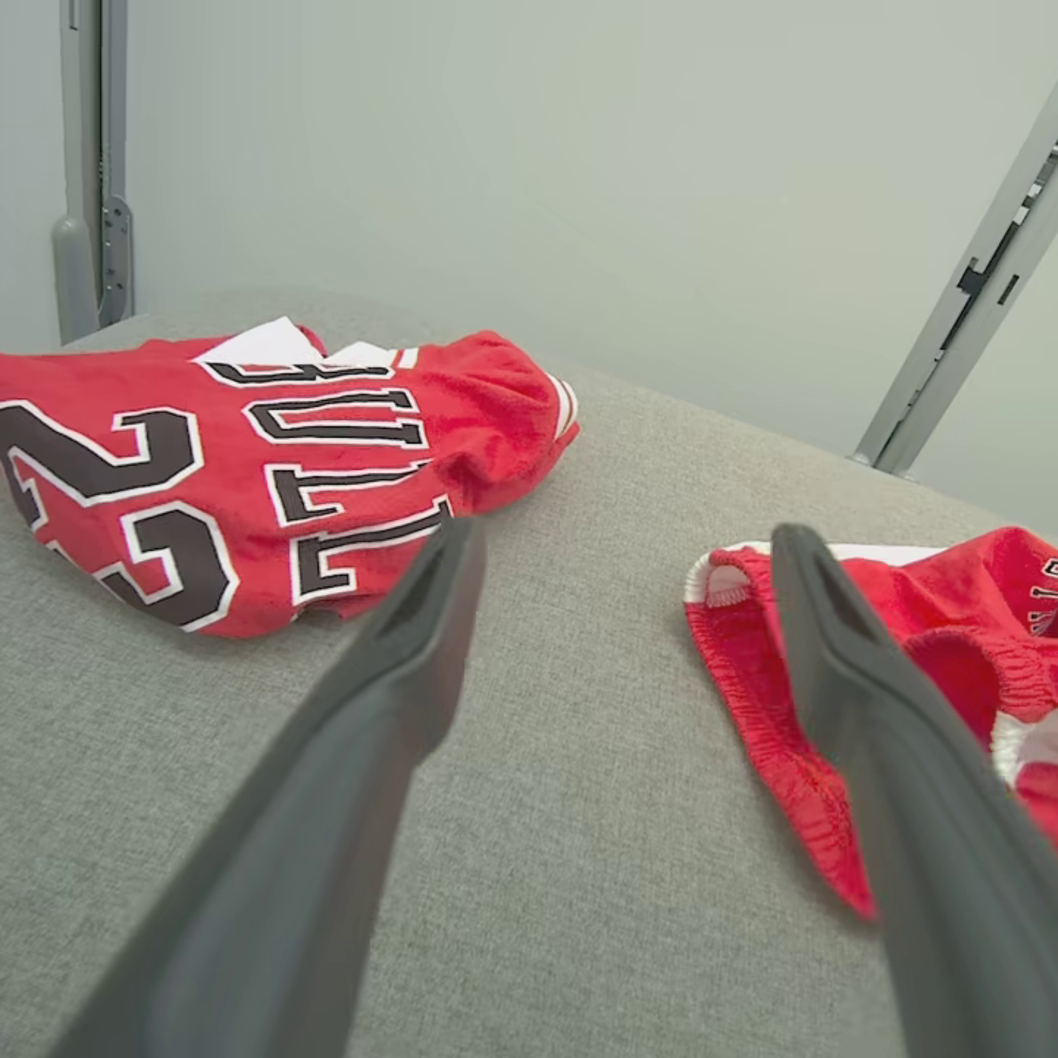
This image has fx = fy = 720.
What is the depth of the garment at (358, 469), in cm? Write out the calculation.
Physical size ≈ 19.3 cm
Edge pixels: (13, 500), (560, 451)
Size in the image = sqrt((560 - 13)^2 + (500 - 451)^2) = 549 px
Distance = focal length * physical size / size in the image = 720 * 19.3 / 549 = 25.3 cm
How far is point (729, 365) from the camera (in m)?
0.887
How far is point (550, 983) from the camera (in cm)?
19.0
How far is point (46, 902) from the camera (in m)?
0.171
